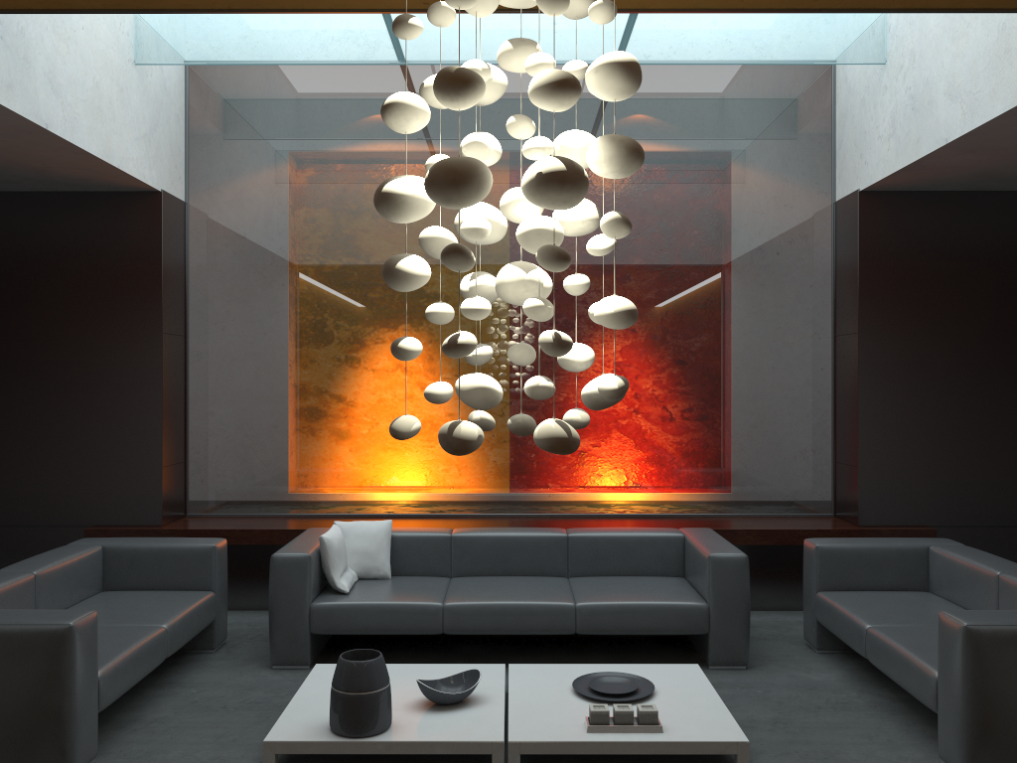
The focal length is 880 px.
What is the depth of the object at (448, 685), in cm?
409.5
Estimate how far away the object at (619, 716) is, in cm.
379.2
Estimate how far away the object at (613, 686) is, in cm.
424.1
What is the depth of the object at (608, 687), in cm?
424.1
